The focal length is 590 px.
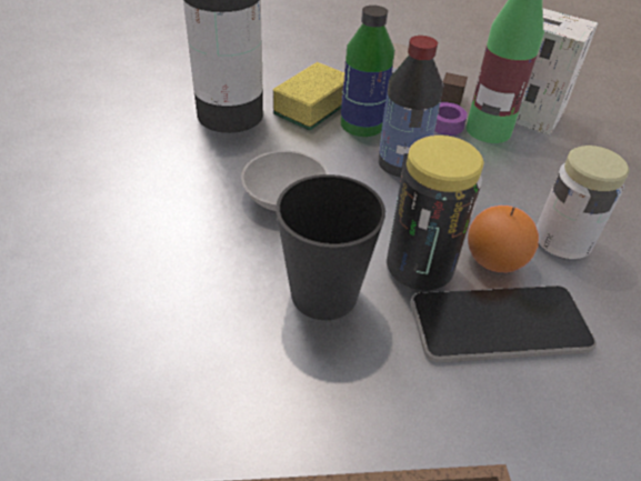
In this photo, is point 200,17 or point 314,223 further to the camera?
point 200,17

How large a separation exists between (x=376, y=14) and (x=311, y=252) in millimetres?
336

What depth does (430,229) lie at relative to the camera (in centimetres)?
51.1

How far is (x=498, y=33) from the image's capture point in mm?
674

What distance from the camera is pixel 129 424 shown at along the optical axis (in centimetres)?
45.9

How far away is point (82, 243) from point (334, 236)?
25.8 cm

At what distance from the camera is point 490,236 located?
0.559 metres

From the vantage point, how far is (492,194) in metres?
0.684

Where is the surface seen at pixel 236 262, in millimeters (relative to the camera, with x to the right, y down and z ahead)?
(-84, 22, 588)

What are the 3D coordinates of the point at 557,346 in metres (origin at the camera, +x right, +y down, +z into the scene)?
(0.210, 0.094, 0.522)

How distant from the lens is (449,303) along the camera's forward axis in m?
0.552

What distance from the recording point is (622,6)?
1105 mm

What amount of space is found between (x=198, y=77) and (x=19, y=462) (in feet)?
1.508

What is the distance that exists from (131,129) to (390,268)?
1.276 feet

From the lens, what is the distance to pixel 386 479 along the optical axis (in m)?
0.361

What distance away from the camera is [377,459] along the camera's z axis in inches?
17.64

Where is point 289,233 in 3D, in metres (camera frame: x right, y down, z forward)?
(-0.025, -0.005, 0.466)

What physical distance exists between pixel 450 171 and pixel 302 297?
0.167 m

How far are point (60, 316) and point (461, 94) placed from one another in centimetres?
57.5
